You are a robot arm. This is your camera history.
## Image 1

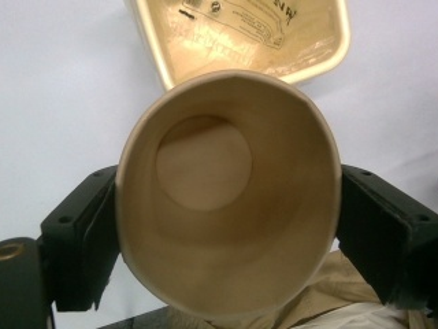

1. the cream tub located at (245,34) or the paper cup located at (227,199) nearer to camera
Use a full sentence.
Comparing the cream tub located at (245,34) with the paper cup located at (227,199), the nearer to the camera is the paper cup.
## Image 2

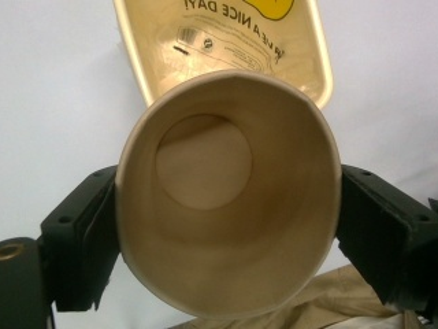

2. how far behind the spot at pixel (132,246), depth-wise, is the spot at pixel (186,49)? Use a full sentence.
The spot at pixel (186,49) sits deeper in the scene than the spot at pixel (132,246), by 0.274 m.
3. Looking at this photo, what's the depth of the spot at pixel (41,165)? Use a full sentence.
The range from the camera to the spot at pixel (41,165) is 0.354 m.
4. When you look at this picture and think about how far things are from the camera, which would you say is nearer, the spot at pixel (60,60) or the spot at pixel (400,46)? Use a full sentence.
Weighing the spot at pixel (60,60) against the spot at pixel (400,46) for camera distance, the nearer is the spot at pixel (60,60).
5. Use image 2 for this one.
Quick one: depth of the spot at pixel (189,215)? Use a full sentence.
The spot at pixel (189,215) is at a depth of 0.156 m.
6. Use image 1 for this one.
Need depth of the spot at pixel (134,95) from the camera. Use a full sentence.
The estimated depth of the spot at pixel (134,95) from the camera is 0.354 m.
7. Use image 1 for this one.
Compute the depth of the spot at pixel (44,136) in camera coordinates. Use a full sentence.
The distance between the camera and the spot at pixel (44,136) comes out to 0.340 m.
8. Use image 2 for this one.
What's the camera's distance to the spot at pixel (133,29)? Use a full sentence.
Seen from the camera, the spot at pixel (133,29) lies at a depth of 0.230 m.
